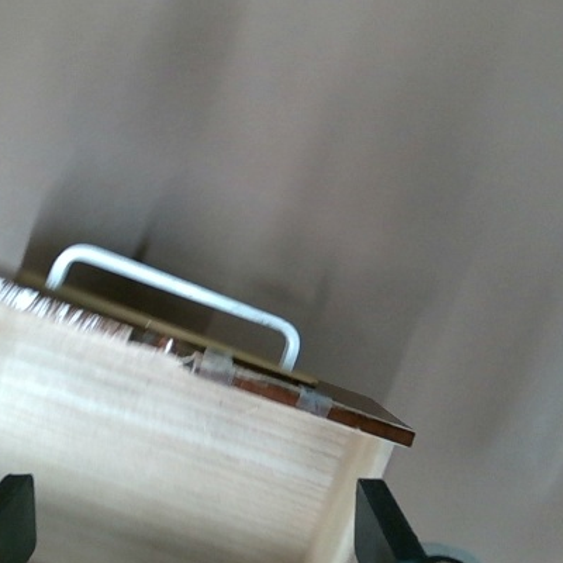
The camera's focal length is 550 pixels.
Input: Am I to the right of the handle, meaning I should slide left?
A) Yes
B) No
Output: A
Input: How far is the handle in front of your fingers, counting only the gripper's forward direction?
A) 42.9 centimetres
B) 20.9 centimetres
Output: B
Input: How far above or below the gripper's pointing line is the handle in the wrist camera image?
A) up by 6.5 centimetres
B) down by 6.5 centimetres
Output: A
